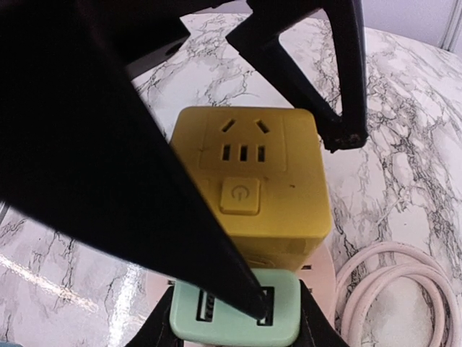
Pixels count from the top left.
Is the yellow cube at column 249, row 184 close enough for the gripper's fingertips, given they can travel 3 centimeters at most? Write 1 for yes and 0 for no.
0
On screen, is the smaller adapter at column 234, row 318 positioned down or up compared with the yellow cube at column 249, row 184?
down
